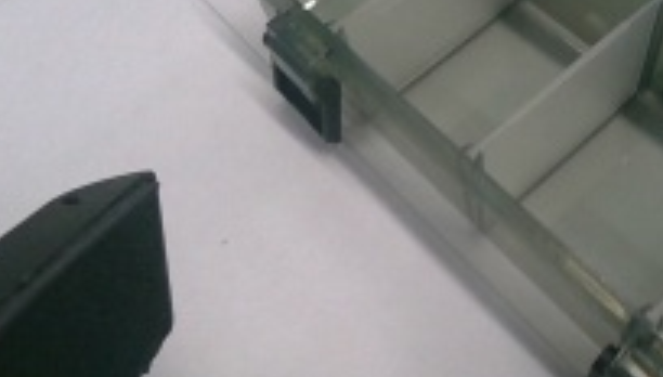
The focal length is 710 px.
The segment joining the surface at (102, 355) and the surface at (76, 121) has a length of 16.2 cm.
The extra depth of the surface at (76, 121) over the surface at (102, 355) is 14.9 cm.
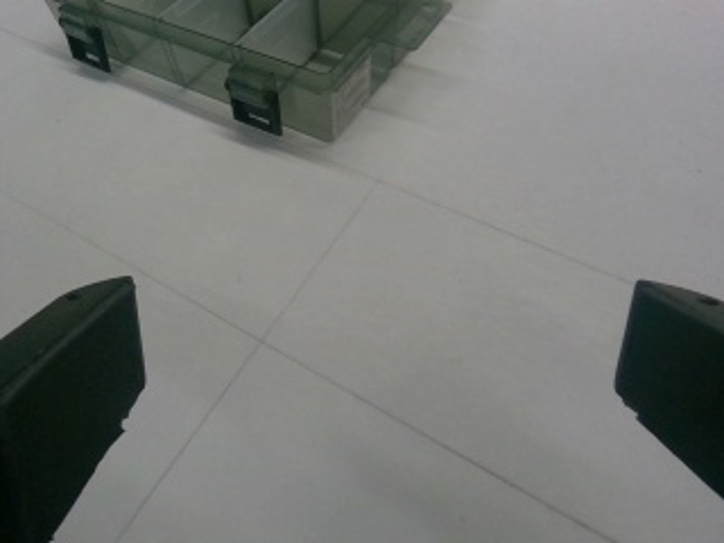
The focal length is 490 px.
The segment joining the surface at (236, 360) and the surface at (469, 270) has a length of 10.0 cm.
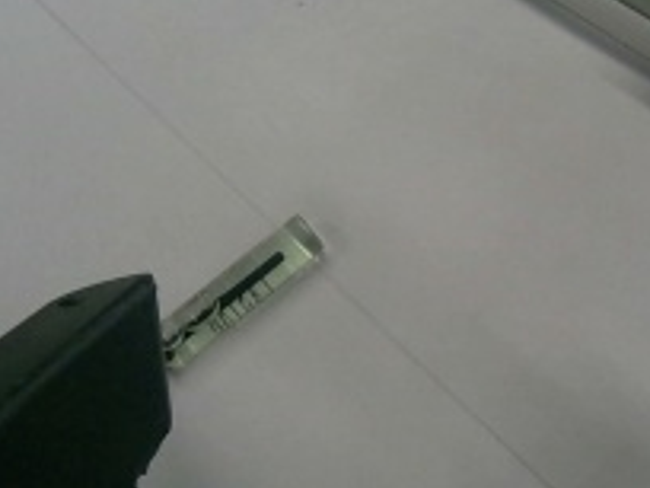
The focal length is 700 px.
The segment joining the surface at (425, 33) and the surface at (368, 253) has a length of 6.3 cm.
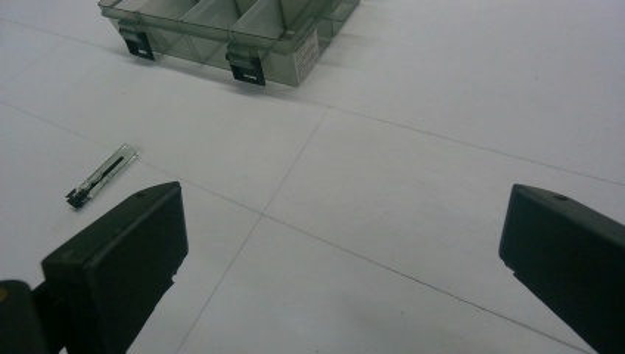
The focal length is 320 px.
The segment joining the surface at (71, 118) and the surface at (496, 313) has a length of 32.4 cm.
